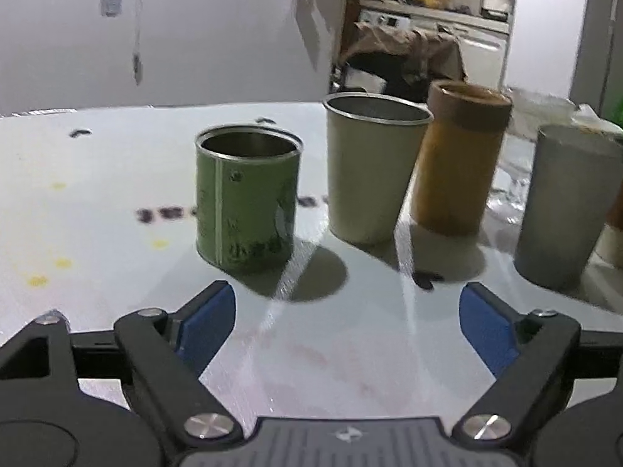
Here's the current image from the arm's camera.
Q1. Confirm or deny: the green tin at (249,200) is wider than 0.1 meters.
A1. no

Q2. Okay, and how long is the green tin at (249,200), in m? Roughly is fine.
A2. 0.11 meters

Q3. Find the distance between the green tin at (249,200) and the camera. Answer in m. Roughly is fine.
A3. 0.30 meters

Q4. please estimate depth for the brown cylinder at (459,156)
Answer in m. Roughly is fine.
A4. 0.38 meters

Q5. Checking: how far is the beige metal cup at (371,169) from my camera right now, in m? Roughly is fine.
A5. 0.35 meters

